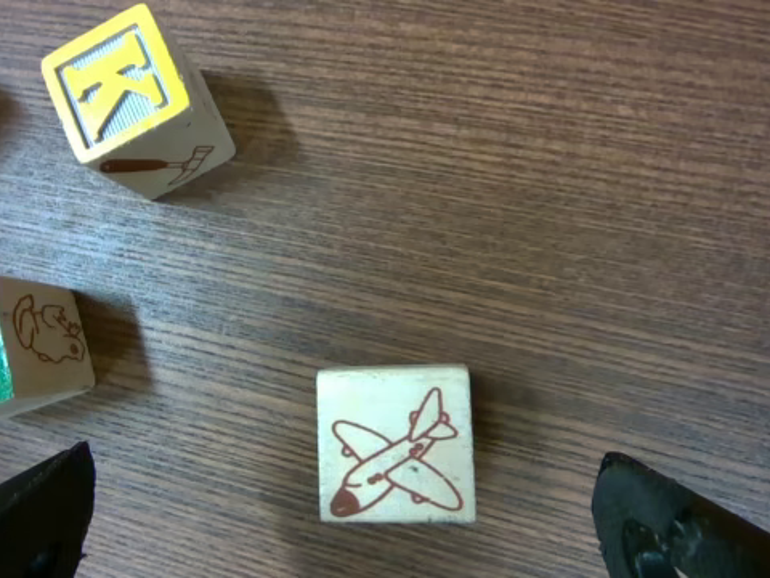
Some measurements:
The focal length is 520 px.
Prompt: Looking at the gripper, is the yellow-faced cube at 133,103 off to its left or its right?
Response: left

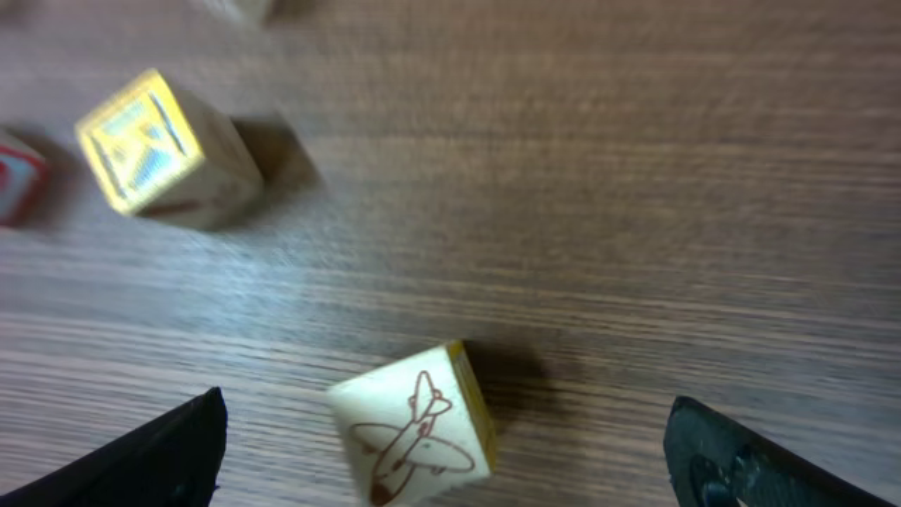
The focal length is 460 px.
Prompt: Looking at the gripper, is the yellow-faced cube at 173,168 off to its left or its right?
Response: left

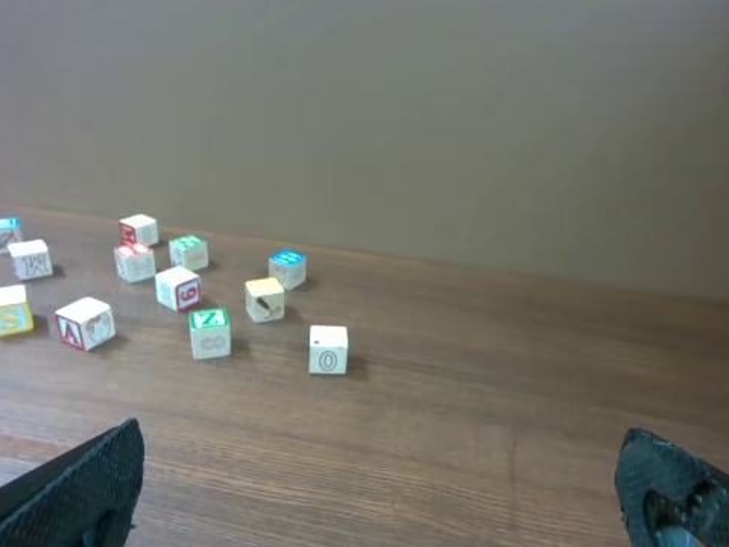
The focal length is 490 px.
Prompt: Looking at the gripper, is the yellow-faced cube at 6,301 off to its left or its right?
Response: left

